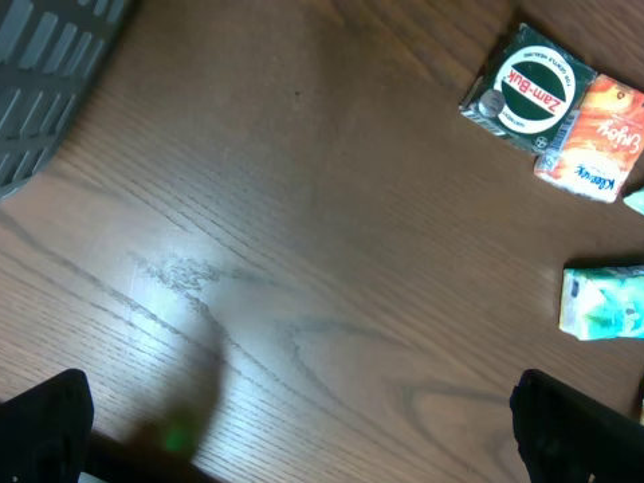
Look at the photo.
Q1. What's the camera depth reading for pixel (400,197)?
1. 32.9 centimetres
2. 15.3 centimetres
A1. 1. 32.9 centimetres

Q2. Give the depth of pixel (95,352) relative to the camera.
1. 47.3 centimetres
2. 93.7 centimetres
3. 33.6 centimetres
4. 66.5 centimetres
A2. 3. 33.6 centimetres

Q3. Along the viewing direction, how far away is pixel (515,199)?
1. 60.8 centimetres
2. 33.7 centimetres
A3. 2. 33.7 centimetres

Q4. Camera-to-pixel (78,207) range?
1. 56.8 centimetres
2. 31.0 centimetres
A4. 2. 31.0 centimetres

